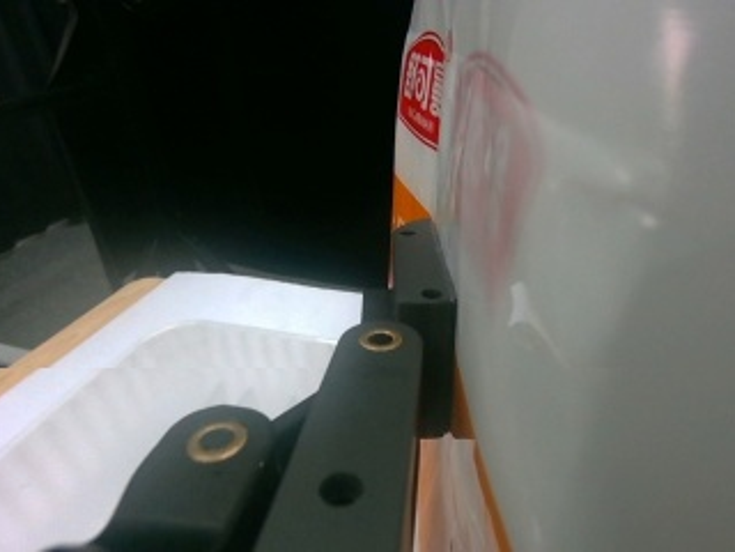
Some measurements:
> What's the range from the camera to the surface at (79,35)? [metres]
1.179
> Between the container at pixel (148,389) and the surface at (74,277), how much farther out is the latter? [metres]
1.637
> Nearer to camera: the surface at (65,500), or the surface at (83,263)?
surface at (65,500)
